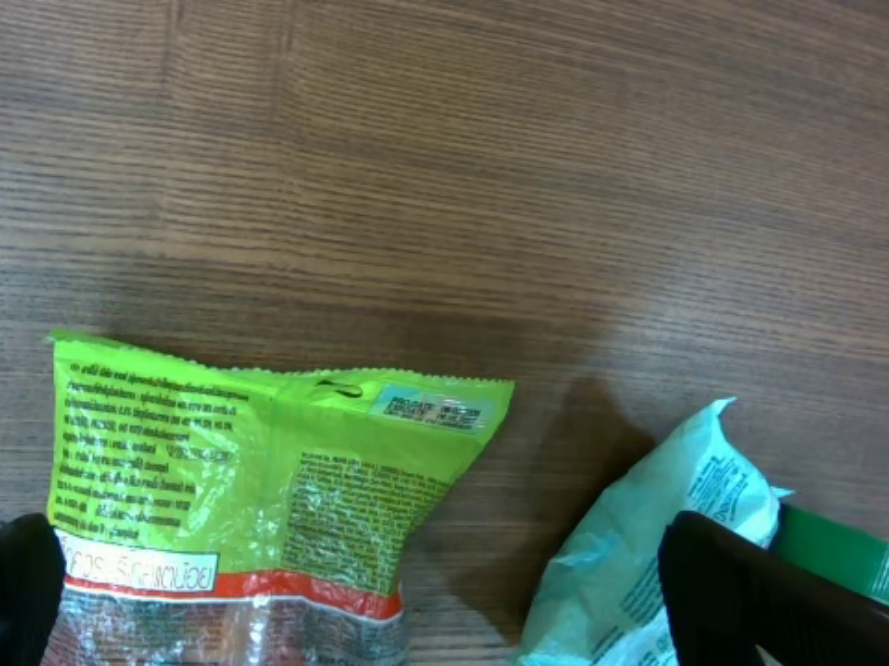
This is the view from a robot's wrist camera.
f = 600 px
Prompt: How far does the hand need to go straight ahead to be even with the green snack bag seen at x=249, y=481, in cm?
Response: About 7.1 cm.

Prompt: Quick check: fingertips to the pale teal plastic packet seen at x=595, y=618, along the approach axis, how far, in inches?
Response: About 3.0 in.

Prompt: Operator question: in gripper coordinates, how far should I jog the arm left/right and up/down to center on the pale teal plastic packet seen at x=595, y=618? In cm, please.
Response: 8.3 cm to the right, then 11.3 cm down.

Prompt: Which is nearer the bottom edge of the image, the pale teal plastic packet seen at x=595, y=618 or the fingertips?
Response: The pale teal plastic packet seen at x=595, y=618.

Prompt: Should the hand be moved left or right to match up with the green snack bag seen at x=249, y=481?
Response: Left.

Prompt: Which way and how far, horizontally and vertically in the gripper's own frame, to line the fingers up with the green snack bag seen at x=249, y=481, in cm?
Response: 3.4 cm to the left, then 4.6 cm down.

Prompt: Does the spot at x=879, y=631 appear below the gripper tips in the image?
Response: Yes.

